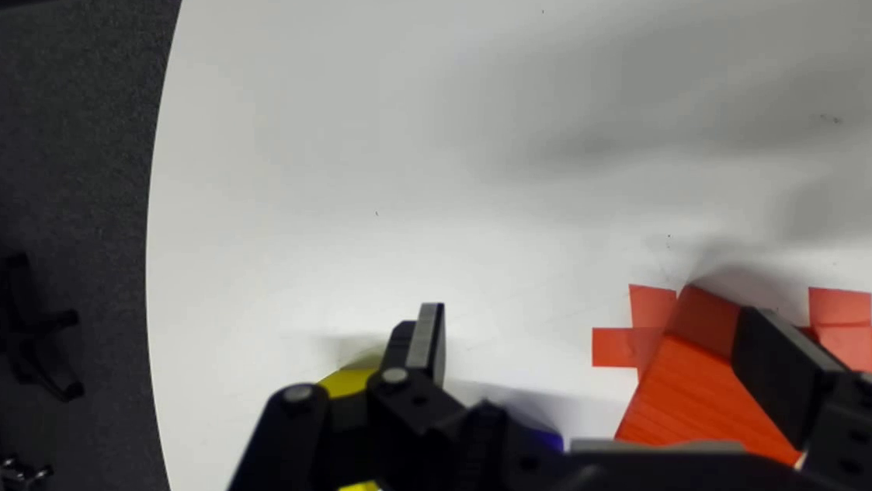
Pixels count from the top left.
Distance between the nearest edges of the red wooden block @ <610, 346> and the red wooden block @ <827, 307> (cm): 7
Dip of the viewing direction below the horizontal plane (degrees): 54
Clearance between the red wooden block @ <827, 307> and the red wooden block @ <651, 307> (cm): 5
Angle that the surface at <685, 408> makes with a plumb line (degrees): 81
